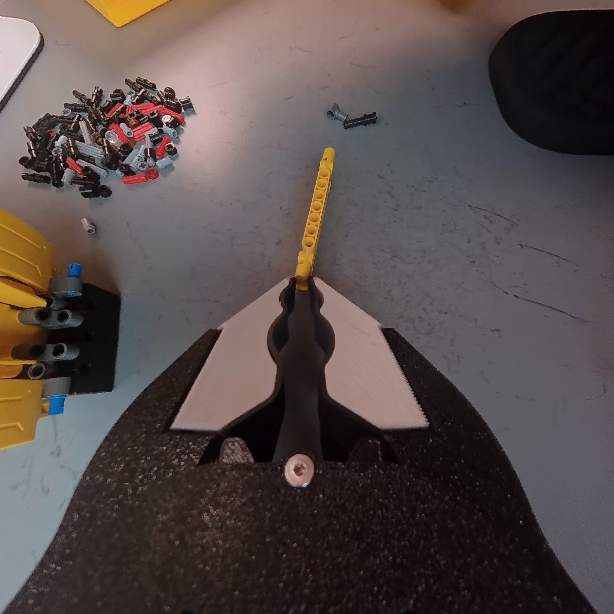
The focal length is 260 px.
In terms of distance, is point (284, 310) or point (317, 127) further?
point (317, 127)

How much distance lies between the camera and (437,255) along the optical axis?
16.8cm

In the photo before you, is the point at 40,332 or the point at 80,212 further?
the point at 80,212

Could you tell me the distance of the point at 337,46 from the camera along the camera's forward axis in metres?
0.221

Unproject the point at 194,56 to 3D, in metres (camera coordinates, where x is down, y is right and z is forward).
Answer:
(-0.211, -0.095, 0.218)

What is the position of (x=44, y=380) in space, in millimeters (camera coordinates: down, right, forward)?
(33, -116, 114)

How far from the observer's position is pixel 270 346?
0.292ft

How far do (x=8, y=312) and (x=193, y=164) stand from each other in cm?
13.9

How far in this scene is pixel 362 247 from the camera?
0.558 feet

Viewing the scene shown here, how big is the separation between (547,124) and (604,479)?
0.733 feet

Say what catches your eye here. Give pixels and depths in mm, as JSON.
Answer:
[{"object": "loose grey connector", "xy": [336, 113], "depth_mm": 194}, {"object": "black pin", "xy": [360, 120], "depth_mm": 192}]

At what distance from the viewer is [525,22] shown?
0.202 m

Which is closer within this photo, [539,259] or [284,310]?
[284,310]

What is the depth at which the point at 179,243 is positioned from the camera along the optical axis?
6.72 inches

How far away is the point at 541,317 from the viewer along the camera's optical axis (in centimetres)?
15.7

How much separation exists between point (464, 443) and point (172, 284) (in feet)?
0.544

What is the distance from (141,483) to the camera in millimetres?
53
